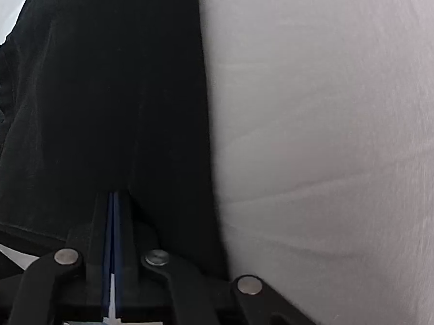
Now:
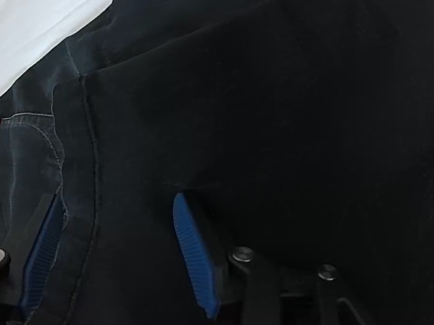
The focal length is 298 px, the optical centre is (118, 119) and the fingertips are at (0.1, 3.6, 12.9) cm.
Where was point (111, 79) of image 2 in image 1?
[26, 50]
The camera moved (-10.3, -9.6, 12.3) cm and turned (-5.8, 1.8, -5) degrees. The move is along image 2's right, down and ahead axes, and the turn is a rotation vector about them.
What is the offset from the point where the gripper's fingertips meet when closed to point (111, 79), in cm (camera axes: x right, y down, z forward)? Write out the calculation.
Match in image 1: (26, 50)
Lens distortion: too large to triangulate
Depth by eye ~ 15.3 cm
Right of the camera = (x - centre x) * depth / focal length = (111 - 118) * 15.3 / 298 = -0.4 cm
Down from the camera = (y - centre y) * depth / focal length = (79 - 119) * 15.3 / 298 = -2.1 cm
From the fingertips = (right, down, depth) - fingertips = (-0.4, -2.1, 15.3) - (0.1, 3.6, 12.9) = (-0.5, -5.7, 2.4) cm
Between the fingers? no
